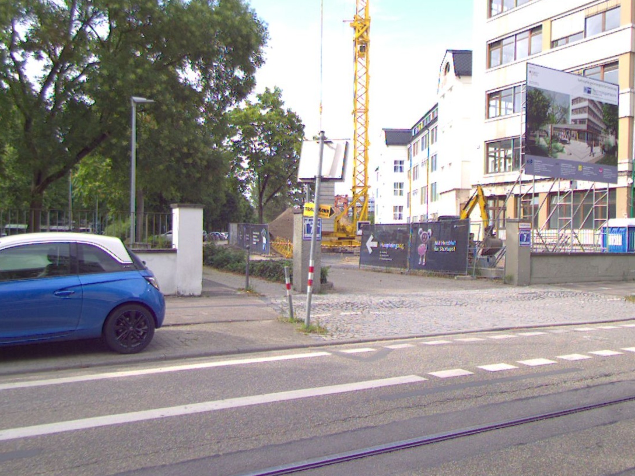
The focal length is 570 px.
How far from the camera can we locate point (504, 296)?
14.3 metres

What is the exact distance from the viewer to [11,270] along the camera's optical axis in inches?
258

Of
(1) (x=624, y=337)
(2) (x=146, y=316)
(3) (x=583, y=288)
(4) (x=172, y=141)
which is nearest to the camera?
(2) (x=146, y=316)

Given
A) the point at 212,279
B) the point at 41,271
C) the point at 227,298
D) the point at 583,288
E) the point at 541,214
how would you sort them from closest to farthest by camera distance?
the point at 41,271 < the point at 227,298 < the point at 212,279 < the point at 583,288 < the point at 541,214

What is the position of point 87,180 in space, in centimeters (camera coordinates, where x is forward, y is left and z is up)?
(3672, 1482, 357)

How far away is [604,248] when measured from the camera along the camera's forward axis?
20025mm

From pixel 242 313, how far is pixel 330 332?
6.39ft

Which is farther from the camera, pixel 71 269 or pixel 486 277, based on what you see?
pixel 486 277

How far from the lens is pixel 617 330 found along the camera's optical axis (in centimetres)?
959

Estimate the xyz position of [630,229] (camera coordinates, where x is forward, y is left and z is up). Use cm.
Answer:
(2282, -1234, 31)

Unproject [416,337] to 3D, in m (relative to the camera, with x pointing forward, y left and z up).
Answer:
(8.64, -1.48, -1.42)

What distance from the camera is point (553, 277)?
18749 millimetres

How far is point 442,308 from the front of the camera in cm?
1193

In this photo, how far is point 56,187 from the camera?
5102cm

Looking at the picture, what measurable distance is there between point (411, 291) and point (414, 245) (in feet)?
25.8

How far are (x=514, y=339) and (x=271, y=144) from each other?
34164 millimetres

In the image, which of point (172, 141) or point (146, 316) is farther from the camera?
point (172, 141)

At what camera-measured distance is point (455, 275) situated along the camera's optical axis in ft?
62.9

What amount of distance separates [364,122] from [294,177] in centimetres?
3375

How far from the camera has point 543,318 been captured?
36.2 ft

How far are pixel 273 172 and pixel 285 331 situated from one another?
107ft

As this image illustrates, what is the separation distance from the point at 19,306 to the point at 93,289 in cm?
82

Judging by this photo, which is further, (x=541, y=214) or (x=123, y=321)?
(x=541, y=214)
